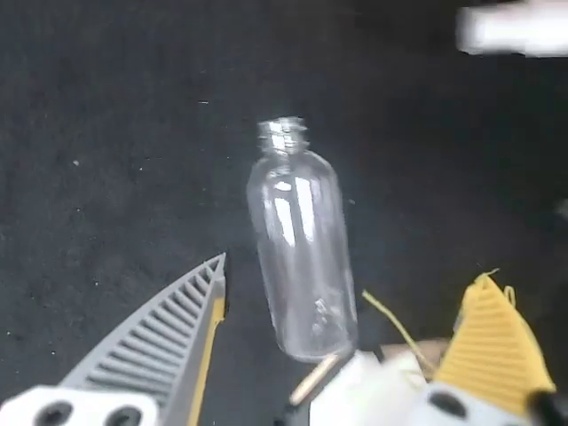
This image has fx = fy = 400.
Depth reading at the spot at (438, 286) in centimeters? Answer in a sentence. In this image, the depth of the spot at (438, 286) is roughly 22 centimetres.
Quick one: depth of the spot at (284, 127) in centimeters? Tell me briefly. The scene depth at the spot at (284, 127) is 21 centimetres.
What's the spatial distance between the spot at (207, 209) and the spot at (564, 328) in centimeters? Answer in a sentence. Between the spot at (207, 209) and the spot at (564, 328), the distance is 20 centimetres.
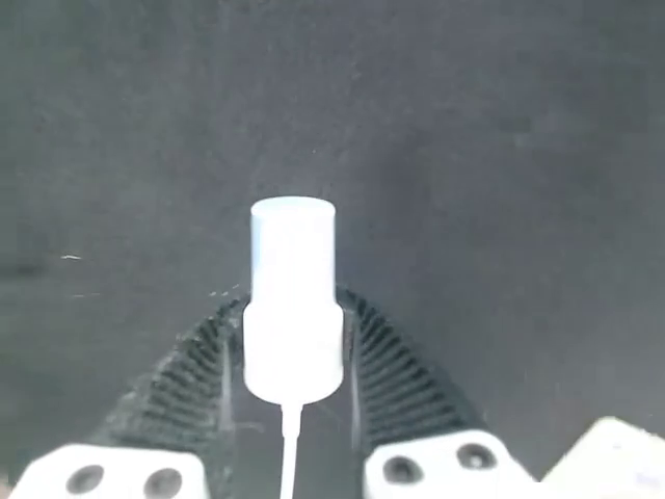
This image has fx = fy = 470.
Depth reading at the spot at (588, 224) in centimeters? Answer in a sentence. In this image, the depth of the spot at (588, 224) is roughly 17 centimetres.
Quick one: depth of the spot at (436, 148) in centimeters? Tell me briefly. The scene depth at the spot at (436, 148) is 15 centimetres.
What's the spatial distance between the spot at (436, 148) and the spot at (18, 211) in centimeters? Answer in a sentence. Between the spot at (436, 148) and the spot at (18, 211), the distance is 13 centimetres.
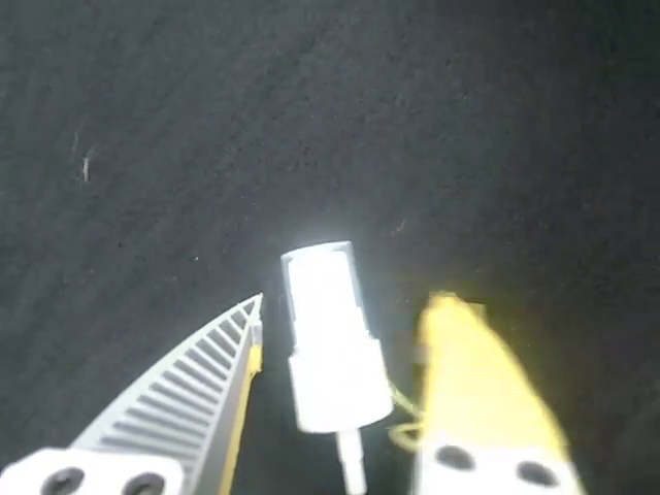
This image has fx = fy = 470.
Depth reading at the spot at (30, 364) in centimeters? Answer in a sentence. In this image, the depth of the spot at (30, 364) is roughly 12 centimetres.
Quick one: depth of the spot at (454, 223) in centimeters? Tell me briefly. The scene depth at the spot at (454, 223) is 12 centimetres.
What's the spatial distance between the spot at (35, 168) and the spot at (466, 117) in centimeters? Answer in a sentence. Between the spot at (35, 168) and the spot at (466, 117), the distance is 12 centimetres.
